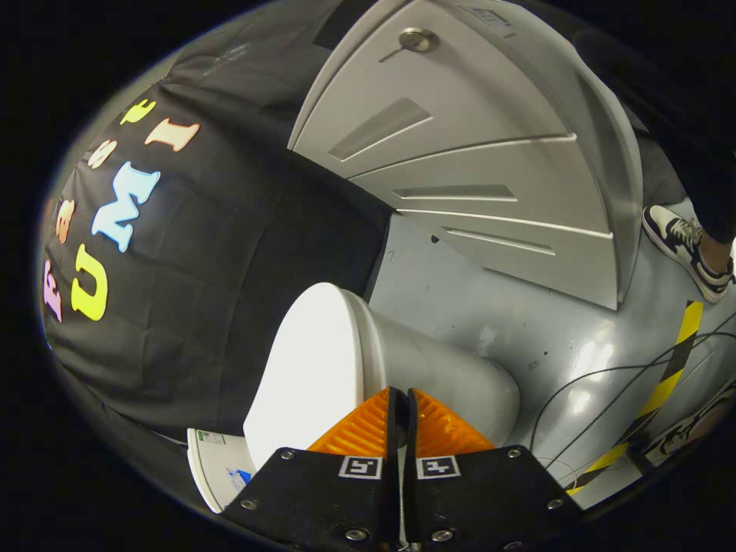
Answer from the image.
more distant: the grey floor at pixel (x=524, y=321) or the grey ribbed door panel at pixel (x=477, y=154): The grey floor
the surface at (x=332, y=229)/the surface at (x=576, y=282) closer to camera: The surface at (x=576, y=282)
the surface at (x=277, y=218) depth estimate: 95.9 cm
estimated 3D distance, the grey floor at pixel (x=524, y=321) to the grey ribbed door panel at pixel (x=477, y=154): 43.5 cm
camera range to the surface at (x=251, y=425): 35.9 cm
